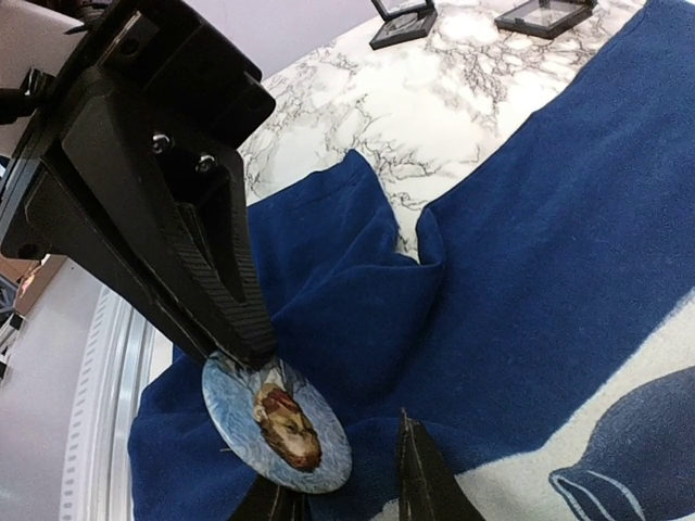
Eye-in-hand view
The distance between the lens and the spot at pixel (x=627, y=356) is 4in.
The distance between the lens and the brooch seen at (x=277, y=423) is 3in.
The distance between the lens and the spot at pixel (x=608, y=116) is 6in.
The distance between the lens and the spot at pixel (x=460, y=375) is 5in.
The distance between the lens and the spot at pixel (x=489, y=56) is 10in.
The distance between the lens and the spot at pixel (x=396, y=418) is 5in.
